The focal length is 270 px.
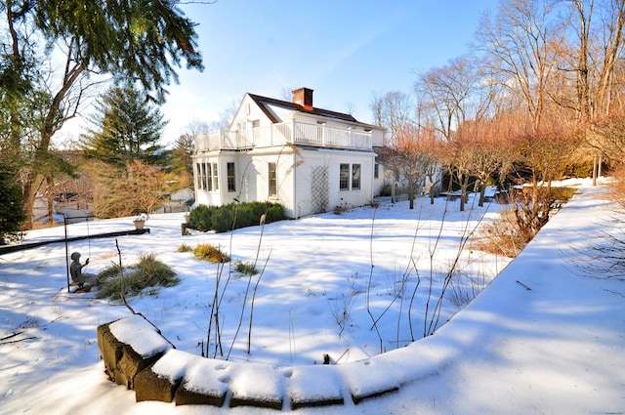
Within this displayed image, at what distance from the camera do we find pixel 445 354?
1659 millimetres

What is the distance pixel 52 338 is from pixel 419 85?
109ft

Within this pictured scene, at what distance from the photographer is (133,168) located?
18766 mm

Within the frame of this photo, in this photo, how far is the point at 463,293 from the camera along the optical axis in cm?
374

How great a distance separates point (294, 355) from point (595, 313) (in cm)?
259

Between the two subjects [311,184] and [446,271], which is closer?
[446,271]

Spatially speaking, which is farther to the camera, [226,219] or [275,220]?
[275,220]

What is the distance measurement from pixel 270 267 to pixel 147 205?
57.7 ft

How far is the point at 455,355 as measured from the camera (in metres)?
1.66

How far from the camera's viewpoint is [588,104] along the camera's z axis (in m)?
17.1

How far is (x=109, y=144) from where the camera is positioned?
2025 cm

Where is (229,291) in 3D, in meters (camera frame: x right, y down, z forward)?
(-1.30, 1.30, 4.21)

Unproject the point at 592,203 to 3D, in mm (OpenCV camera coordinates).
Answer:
(9095, -127, 8812)

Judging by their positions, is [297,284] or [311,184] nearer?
[297,284]

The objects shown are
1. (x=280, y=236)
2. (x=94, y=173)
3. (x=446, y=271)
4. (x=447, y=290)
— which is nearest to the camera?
(x=447, y=290)

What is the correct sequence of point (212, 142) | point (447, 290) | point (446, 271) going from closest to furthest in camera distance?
1. point (447, 290)
2. point (446, 271)
3. point (212, 142)

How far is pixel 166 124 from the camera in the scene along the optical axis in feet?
73.6

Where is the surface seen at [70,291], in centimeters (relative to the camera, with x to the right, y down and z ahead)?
(-388, 135, 435)

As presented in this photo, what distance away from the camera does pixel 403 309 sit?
11.3ft

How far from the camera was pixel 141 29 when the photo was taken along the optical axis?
10.7 feet

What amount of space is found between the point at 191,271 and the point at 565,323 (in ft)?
17.3

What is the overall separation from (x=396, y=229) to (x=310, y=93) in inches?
528

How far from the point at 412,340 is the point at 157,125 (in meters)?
24.9
